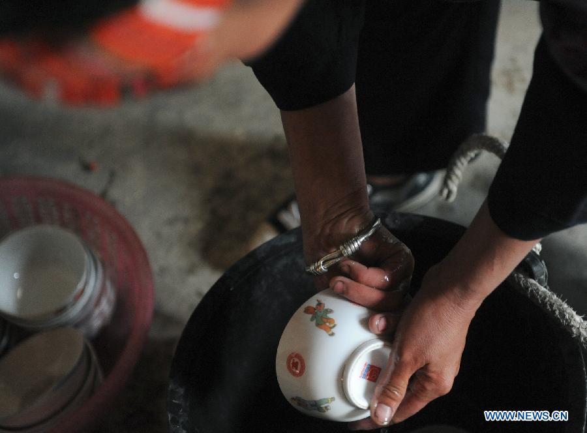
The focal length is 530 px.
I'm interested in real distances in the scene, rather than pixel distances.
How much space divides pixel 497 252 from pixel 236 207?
786 millimetres

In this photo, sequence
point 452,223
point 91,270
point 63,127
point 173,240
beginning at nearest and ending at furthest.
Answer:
point 452,223 < point 91,270 < point 173,240 < point 63,127

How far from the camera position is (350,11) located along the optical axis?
59cm

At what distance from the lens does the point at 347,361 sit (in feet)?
1.88

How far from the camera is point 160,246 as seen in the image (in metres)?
1.15

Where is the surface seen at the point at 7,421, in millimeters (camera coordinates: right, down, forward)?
(-415, 297, 773)

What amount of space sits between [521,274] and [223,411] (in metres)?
0.41

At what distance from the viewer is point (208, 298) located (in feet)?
2.20

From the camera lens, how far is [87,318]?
95 cm

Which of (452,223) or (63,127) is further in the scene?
(63,127)

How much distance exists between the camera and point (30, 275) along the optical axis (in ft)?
3.21

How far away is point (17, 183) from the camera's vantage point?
3.29ft

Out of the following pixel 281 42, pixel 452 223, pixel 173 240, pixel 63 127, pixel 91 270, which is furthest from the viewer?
pixel 63 127

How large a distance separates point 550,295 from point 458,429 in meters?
0.25

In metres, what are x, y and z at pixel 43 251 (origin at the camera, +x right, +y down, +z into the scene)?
(-0.46, 0.06, 0.98)

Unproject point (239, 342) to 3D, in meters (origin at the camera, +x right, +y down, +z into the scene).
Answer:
(-0.07, 0.17, 0.73)

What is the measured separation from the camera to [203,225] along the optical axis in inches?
46.1

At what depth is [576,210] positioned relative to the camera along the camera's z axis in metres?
0.40

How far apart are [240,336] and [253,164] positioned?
603 mm

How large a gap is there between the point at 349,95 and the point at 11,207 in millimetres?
756

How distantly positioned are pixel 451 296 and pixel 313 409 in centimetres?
21

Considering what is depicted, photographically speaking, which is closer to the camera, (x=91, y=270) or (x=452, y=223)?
(x=452, y=223)

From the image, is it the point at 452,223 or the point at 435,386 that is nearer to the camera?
the point at 435,386
